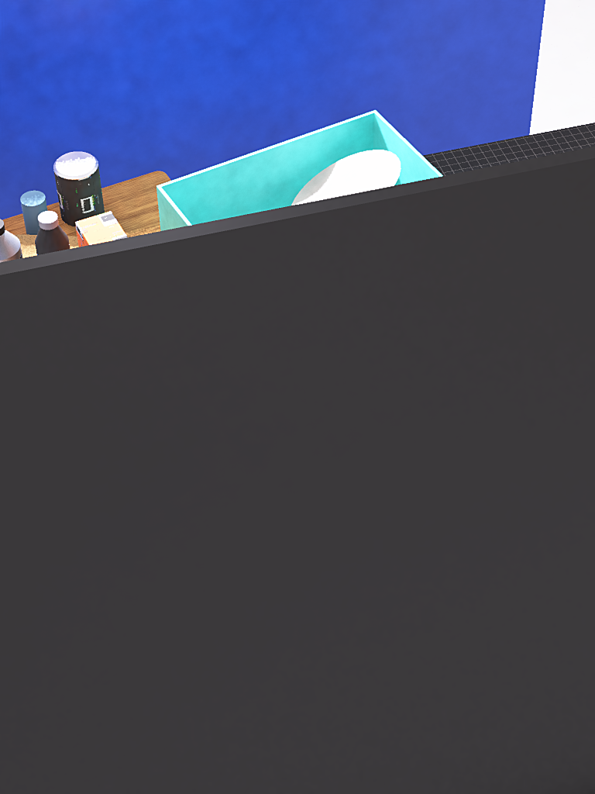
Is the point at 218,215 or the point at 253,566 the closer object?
the point at 253,566

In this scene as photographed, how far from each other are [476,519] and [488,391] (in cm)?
25.8

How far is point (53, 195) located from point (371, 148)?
704 millimetres

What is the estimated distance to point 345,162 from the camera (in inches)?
97.03

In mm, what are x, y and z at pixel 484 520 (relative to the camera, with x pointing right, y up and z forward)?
(262, -173, 2131)

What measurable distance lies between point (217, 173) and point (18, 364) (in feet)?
2.70

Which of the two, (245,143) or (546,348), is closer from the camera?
(546,348)

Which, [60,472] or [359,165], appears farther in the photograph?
[359,165]

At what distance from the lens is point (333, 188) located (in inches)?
96.56

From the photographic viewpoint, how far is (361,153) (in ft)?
8.05

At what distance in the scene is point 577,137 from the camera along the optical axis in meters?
2.73

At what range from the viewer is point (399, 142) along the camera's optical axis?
8.066ft

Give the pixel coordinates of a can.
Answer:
(78, 187)

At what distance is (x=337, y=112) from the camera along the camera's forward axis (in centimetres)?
298.4

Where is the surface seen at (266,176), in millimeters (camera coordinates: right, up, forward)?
(-51, 358, 2469)

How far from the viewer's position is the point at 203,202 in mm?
2436

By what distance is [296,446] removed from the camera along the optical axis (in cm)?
190.5

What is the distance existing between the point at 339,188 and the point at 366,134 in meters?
0.13
